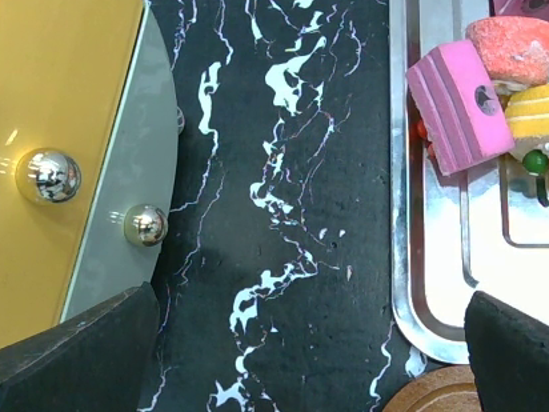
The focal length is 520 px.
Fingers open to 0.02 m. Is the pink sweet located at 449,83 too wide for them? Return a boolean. True
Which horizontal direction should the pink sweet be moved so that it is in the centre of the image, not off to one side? Left
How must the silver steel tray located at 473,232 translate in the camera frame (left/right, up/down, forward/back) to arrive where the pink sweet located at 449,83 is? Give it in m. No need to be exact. 0.02 m left, 0.08 m up, 0.03 m back
